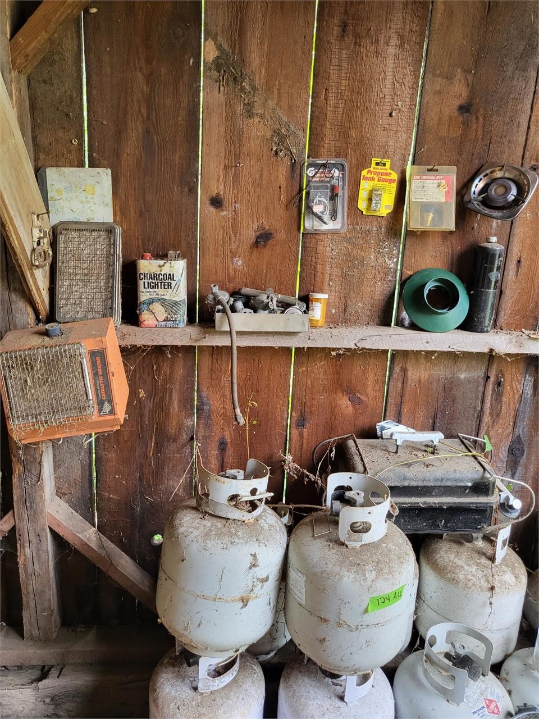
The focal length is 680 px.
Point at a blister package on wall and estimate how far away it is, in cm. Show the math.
Pixel: (325, 195)
Endpoints: (324, 233), (326, 159)
Apparent size = √((326 - 324)² + (233 - 159)²) = 74 px
Actual size ≈ 20.0 cm
Distance from the camera = focal length × actual size / apparent size = 680 × 20.0 / 74 = 183.8 cm
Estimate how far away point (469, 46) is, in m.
1.794
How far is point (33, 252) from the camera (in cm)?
172.0
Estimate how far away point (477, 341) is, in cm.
188.6
